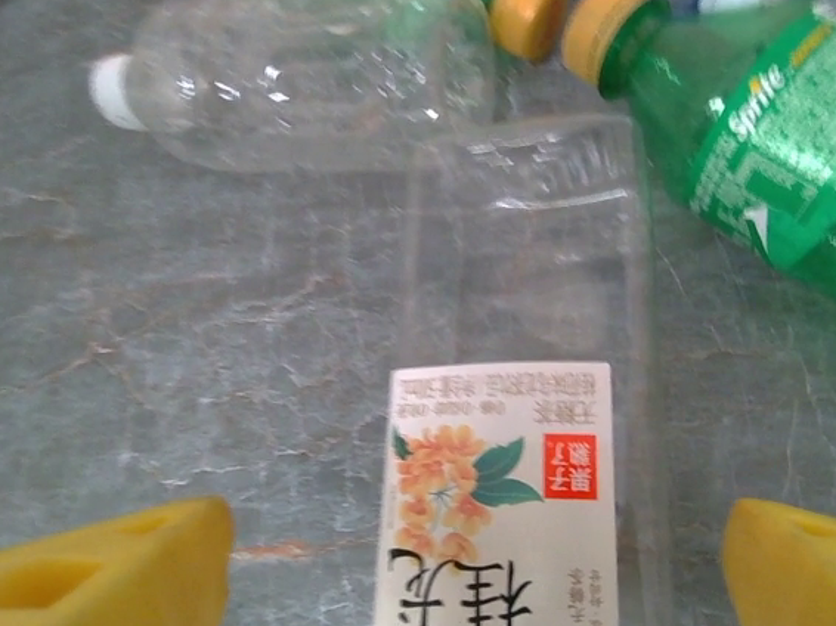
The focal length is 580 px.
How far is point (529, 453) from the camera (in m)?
0.128
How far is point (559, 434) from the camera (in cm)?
12.7
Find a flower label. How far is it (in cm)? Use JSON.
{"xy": [510, 523], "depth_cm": 12.5}
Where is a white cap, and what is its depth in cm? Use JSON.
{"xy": [114, 92], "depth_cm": 22.8}
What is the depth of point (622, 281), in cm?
18.8
